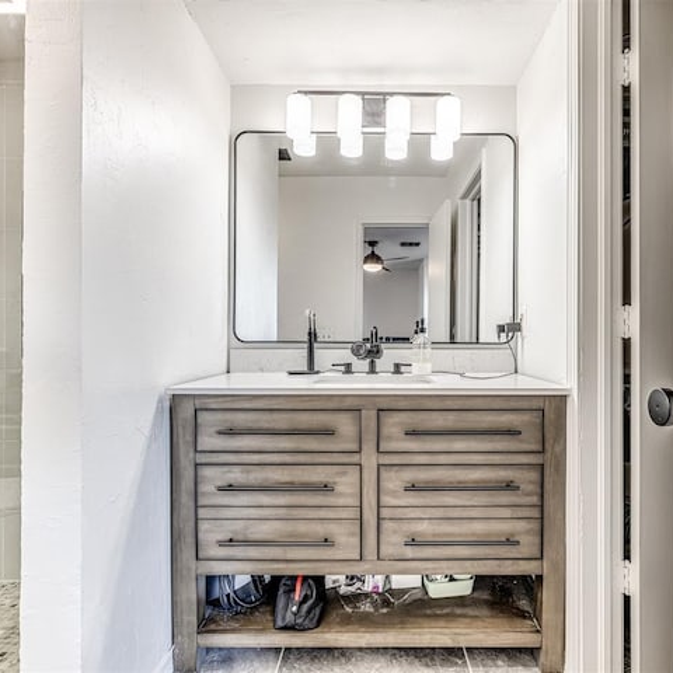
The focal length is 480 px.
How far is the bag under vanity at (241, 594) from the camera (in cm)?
171.6
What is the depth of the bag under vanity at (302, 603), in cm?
158.3
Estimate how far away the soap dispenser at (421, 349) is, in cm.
217.2
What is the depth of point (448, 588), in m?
1.738
